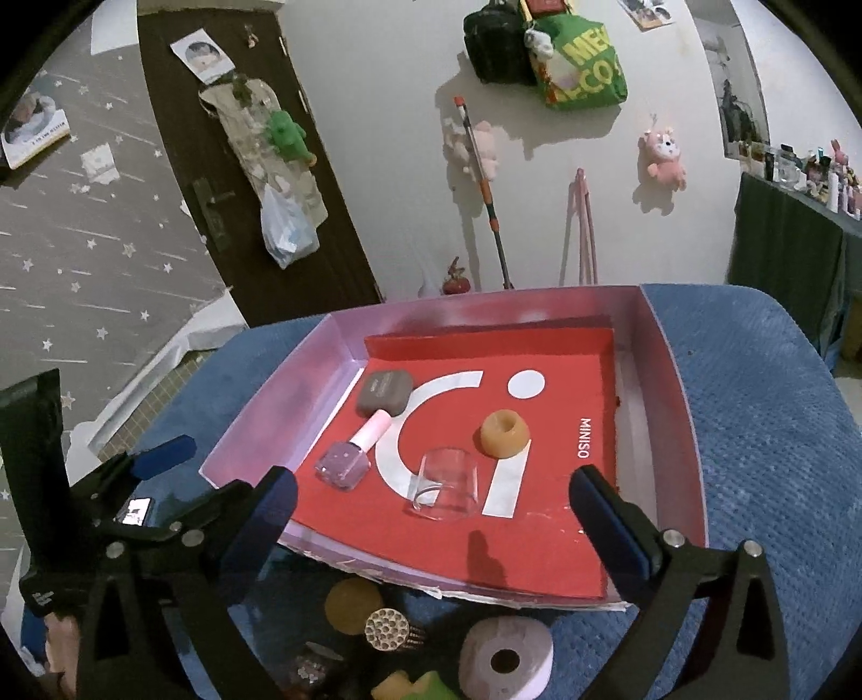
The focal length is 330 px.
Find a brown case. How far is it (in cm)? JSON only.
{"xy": [383, 393], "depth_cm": 30.0}
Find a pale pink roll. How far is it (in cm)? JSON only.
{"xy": [507, 653], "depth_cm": 11.5}
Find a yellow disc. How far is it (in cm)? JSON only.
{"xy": [352, 606], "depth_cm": 15.8}
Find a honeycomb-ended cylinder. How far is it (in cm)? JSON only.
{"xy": [385, 629], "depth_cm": 13.4}
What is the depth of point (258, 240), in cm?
96.7
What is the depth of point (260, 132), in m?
0.856
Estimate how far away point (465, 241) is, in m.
1.416
